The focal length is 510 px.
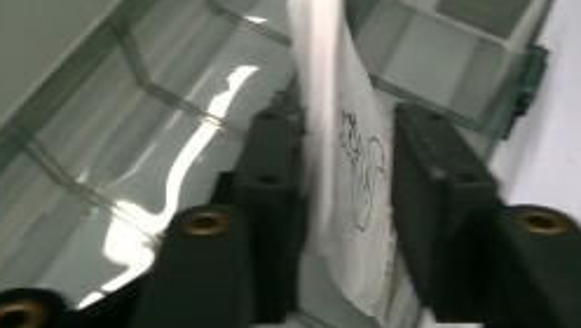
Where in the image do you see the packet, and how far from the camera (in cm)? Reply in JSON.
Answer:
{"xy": [333, 43], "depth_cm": 11.0}

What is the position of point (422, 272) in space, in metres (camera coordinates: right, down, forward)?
(0.023, 0.019, 0.087)

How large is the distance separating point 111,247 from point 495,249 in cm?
14.0

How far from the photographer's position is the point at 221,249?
68mm

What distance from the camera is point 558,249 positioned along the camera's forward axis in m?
0.07

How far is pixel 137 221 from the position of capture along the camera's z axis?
183 millimetres

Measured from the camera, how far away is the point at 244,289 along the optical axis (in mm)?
63

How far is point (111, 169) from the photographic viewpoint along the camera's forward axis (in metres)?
0.19

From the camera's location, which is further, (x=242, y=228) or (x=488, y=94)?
(x=488, y=94)

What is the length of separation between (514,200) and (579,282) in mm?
137

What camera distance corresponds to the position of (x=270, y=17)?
0.735ft

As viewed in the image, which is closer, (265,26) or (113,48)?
(113,48)

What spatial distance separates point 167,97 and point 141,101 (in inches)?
0.40

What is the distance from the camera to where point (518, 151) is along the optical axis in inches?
7.80

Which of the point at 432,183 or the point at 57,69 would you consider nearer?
the point at 432,183

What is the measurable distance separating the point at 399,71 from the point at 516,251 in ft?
0.51

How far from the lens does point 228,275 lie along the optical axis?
0.207 ft

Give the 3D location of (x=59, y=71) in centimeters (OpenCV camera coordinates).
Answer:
(-7.4, -3.0, 16.5)
